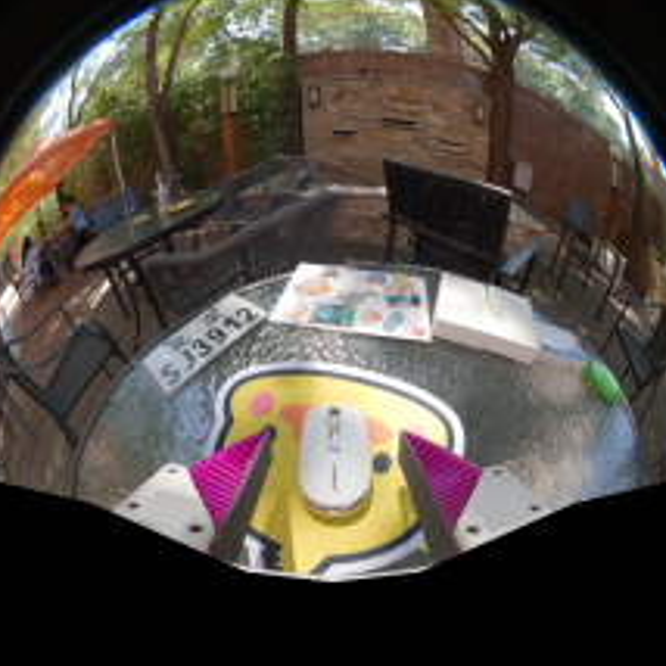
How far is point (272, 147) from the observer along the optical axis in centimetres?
278.3

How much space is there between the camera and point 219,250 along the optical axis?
562mm

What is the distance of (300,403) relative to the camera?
0.863 feet

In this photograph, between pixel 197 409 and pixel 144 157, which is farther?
pixel 144 157

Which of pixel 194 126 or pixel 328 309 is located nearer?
pixel 328 309

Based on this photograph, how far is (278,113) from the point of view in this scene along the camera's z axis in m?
2.490

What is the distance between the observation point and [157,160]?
2810 millimetres

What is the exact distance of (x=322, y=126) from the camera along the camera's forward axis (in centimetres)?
293.5

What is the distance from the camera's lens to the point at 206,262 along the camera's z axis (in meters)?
0.584

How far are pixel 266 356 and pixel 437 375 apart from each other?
0.642 ft

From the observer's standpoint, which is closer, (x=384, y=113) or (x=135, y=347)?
(x=135, y=347)

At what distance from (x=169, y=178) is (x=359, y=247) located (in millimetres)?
3187

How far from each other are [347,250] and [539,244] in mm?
1459

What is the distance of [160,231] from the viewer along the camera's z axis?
2.445 feet

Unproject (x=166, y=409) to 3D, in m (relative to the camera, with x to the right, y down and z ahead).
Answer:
(-0.184, 0.084, 0.251)

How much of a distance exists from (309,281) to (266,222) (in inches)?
8.91

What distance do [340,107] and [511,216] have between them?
265.7cm

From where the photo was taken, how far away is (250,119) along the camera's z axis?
2.424 m

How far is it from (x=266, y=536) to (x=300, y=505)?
0.041 m

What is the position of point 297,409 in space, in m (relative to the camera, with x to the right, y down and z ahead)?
(-0.035, 0.074, 0.257)

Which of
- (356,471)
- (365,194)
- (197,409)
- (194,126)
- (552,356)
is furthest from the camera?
(194,126)

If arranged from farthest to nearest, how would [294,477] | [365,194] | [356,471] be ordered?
[365,194]
[294,477]
[356,471]

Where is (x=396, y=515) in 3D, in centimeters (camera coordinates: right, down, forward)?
(5.1, 14.6, 17.8)
